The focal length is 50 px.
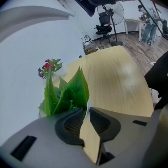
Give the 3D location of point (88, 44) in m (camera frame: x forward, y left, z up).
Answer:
(1.262, -0.116, 1.207)

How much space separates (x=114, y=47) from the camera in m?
0.247

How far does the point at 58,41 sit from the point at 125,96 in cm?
91.2

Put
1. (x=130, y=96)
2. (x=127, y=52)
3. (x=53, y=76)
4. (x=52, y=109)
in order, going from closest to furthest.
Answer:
1. (x=52, y=109)
2. (x=130, y=96)
3. (x=127, y=52)
4. (x=53, y=76)

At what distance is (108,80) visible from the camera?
0.197 metres

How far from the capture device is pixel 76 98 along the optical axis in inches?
4.18

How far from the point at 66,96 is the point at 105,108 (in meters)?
0.144

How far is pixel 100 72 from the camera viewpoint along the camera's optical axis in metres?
0.228

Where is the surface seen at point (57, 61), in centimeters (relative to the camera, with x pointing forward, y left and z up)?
(28.3, 17.3, 14.3)

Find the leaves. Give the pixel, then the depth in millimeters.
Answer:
(71, 91), 108 millimeters

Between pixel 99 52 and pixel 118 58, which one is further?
pixel 99 52

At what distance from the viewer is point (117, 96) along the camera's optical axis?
0.156 metres

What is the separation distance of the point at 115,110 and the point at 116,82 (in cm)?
10.9

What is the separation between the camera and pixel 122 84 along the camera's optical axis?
161 millimetres

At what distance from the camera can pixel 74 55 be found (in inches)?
32.94

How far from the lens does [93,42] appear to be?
126.5cm

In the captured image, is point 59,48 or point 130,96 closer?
point 130,96

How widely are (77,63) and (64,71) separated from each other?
0.356ft
